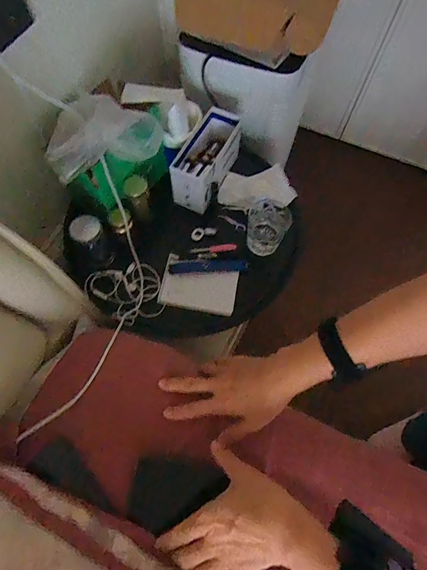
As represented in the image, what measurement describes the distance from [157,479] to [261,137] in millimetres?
825

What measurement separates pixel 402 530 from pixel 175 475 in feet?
0.920

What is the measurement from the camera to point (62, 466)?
1.585 feet

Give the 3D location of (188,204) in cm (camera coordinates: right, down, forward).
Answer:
(-5.6, -17.9, 77.8)

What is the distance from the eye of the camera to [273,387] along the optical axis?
0.406 meters

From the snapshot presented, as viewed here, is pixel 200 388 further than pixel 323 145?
No

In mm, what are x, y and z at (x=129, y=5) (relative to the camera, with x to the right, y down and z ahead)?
(-211, -698, 872)

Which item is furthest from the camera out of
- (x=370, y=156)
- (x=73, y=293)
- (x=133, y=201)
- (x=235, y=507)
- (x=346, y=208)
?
(x=346, y=208)

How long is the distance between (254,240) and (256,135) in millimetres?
363

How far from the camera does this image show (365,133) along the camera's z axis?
1.358 meters

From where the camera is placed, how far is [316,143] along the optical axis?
1.529 m

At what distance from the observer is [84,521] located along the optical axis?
1.255 feet

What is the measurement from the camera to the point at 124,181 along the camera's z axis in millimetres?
674

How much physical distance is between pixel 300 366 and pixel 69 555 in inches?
11.92

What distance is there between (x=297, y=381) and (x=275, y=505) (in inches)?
4.90

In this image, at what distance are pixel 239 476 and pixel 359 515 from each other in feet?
0.405

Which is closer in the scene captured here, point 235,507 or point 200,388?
point 235,507

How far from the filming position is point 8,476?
1.286ft

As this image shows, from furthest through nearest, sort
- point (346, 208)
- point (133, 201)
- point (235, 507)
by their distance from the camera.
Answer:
point (346, 208), point (133, 201), point (235, 507)

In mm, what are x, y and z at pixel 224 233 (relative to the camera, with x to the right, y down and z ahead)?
(24, -115, 780)

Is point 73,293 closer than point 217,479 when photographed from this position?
No

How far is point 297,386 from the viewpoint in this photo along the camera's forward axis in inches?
15.49

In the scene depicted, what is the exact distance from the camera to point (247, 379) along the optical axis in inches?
16.66
